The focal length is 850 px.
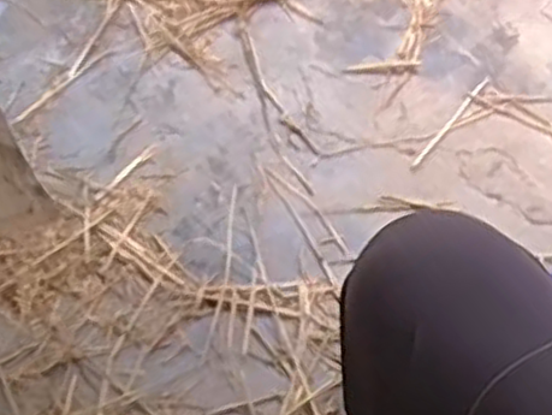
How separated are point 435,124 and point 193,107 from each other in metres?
0.341

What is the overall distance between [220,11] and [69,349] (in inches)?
22.70

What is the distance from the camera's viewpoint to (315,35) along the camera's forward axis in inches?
50.61

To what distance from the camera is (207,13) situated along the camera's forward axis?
1290 mm

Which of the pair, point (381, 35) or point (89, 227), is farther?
point (381, 35)

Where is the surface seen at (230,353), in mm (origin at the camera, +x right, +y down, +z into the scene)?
(-53, 170, 987)

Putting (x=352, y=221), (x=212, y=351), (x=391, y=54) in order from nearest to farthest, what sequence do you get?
(x=212, y=351) < (x=352, y=221) < (x=391, y=54)

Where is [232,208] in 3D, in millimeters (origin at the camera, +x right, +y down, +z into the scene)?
(-56, 2, 1090)

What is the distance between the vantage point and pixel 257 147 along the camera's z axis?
115.5cm

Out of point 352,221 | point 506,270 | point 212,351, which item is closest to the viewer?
point 506,270

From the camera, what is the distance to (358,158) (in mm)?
1149

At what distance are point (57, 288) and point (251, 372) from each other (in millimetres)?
265

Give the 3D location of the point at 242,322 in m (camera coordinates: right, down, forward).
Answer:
(-0.040, 0.138, 1.010)

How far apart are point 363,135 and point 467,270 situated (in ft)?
2.320

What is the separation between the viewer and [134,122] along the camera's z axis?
46.52 inches

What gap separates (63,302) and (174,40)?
0.445 meters

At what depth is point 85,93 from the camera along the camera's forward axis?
1.217 meters

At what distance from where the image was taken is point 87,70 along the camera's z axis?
123.9 centimetres

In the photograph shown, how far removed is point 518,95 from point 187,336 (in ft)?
1.919

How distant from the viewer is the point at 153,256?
1.065m

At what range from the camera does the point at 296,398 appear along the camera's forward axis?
0.959 m

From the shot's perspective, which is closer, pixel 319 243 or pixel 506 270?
pixel 506 270

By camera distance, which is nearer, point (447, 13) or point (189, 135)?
point (189, 135)
